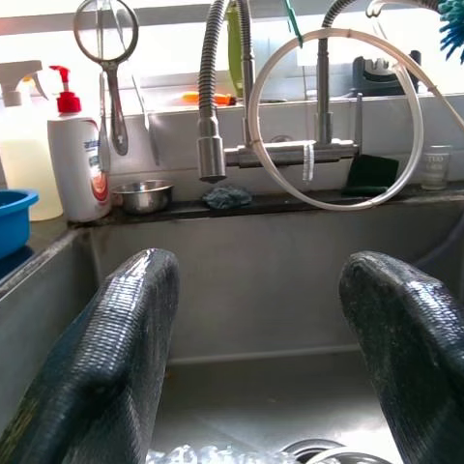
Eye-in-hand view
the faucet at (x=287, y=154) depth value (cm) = 51.0
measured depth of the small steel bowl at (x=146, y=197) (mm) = 517
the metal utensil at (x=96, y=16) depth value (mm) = 512
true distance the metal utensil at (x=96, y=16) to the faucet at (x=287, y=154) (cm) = 31.6
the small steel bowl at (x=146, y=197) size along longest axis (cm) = 8.1
